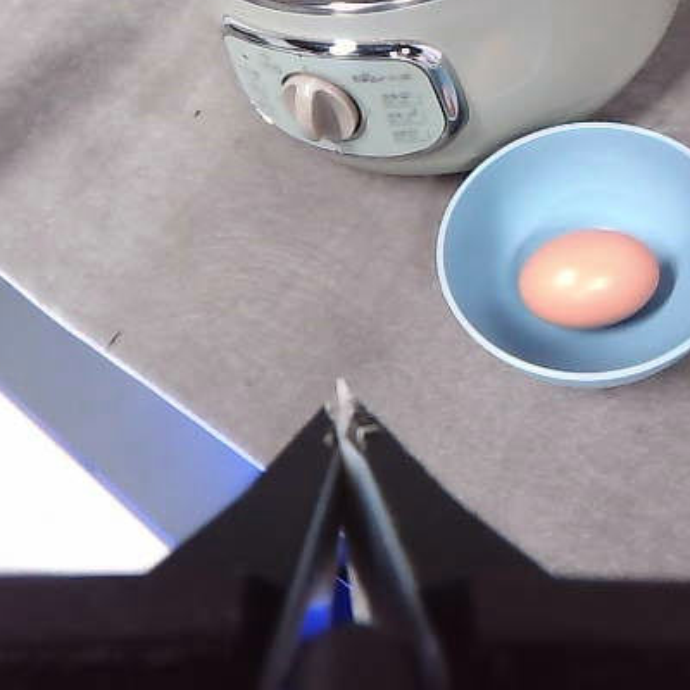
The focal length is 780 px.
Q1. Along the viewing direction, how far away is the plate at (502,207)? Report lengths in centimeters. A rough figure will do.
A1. 37

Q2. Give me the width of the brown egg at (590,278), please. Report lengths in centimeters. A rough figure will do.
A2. 6

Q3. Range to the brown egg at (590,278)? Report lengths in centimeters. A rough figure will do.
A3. 33

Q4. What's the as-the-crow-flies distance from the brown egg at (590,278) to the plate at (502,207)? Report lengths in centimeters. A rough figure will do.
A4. 6

